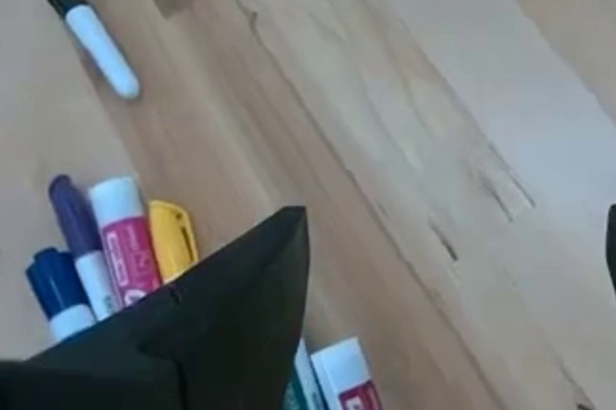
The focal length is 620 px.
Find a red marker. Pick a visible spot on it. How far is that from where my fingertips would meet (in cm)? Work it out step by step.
Where the fingertips would meet: pixel (459, 225), depth ≈ 10.9 cm
Red marker: pixel (119, 210), depth ≈ 24.5 cm
Ahead = object depth - fingertip depth = 24.5 - 10.9 = 13.6 cm
Right of the fingertips ≈ -12.2 cm
Down from the fingertips ≈ 1.8 cm
Total distance = sqrt(ahead^2 + right^2 + down^2) = sqrt(13.6^2 + (-12.2)^2 + 1.8^2) = 18.4 cm
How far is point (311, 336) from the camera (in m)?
0.239
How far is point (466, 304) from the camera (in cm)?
23.3
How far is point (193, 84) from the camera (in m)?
0.274
